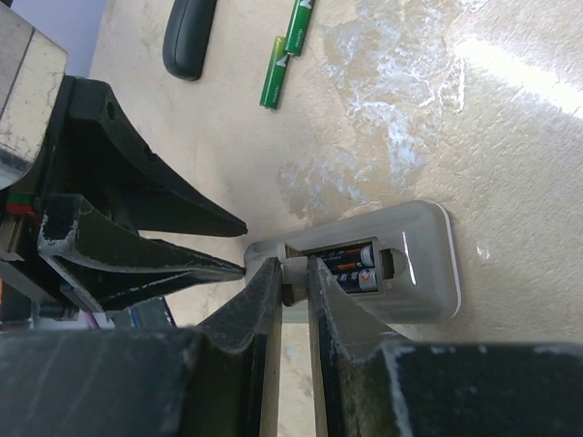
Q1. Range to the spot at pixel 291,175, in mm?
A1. Approximately 233 mm

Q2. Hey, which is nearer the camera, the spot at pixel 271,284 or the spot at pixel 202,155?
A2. The spot at pixel 271,284

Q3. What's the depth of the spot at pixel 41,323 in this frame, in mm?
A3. Approximately 763 mm

